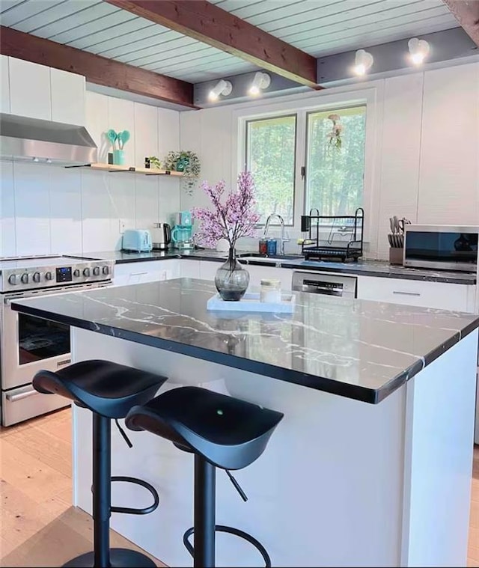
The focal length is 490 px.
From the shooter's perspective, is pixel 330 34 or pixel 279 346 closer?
pixel 279 346

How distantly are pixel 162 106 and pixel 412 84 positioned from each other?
2.31m

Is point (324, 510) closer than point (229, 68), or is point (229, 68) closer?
point (324, 510)

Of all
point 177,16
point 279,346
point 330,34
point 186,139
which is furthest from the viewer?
point 186,139

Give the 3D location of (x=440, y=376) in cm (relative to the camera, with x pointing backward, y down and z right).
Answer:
(-137, 26, 56)

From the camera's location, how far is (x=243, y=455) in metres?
1.20

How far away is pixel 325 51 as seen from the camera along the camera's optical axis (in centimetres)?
354

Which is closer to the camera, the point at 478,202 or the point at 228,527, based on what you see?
the point at 228,527

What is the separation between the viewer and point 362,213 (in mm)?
3828

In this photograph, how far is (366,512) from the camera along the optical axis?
121 centimetres

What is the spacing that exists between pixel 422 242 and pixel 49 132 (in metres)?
2.61

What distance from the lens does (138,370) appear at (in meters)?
1.69

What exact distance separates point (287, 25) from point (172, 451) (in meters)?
2.63

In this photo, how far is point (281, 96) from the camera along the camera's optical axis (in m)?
4.18

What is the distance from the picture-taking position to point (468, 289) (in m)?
2.78

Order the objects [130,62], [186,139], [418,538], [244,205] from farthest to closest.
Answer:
[186,139] > [130,62] > [244,205] > [418,538]

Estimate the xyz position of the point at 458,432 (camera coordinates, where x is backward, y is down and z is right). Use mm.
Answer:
(-1560, 474, 697)

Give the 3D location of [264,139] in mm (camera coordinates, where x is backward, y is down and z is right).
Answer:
(-4457, -1315, 228)

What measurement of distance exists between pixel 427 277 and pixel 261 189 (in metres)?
2.03

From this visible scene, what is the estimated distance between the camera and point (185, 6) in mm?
2617

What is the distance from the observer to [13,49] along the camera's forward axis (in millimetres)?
3193

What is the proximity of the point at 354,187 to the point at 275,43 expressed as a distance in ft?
4.13

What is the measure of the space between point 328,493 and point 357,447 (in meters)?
0.16
